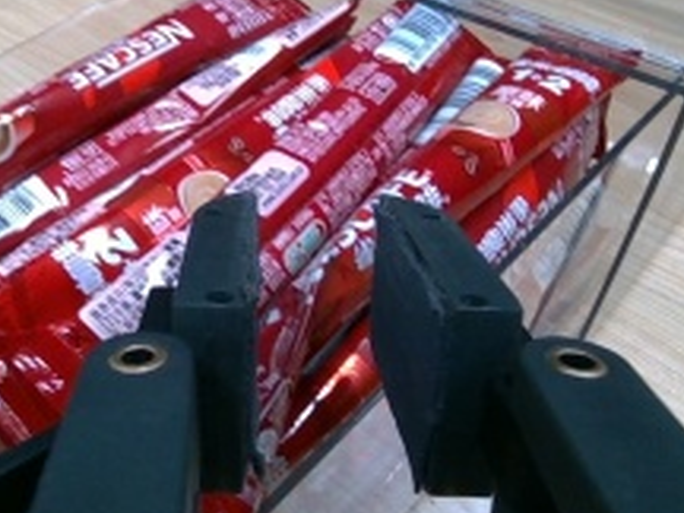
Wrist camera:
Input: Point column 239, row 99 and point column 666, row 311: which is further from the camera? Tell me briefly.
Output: Point column 666, row 311 is farther.
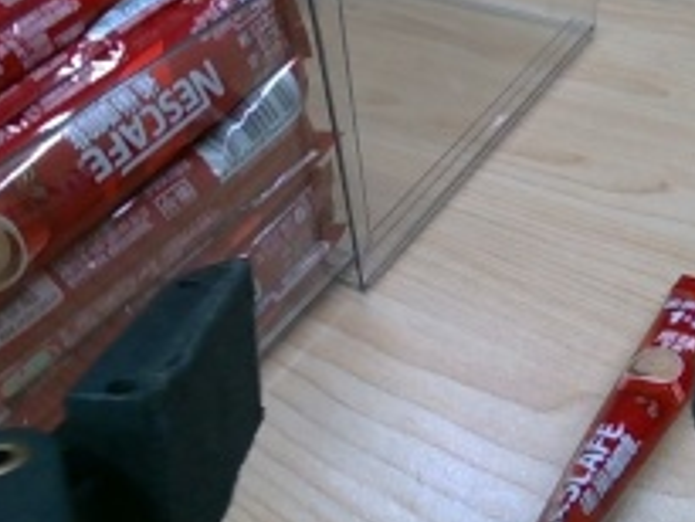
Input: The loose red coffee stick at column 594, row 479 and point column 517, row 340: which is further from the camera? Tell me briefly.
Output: Point column 517, row 340 is farther.
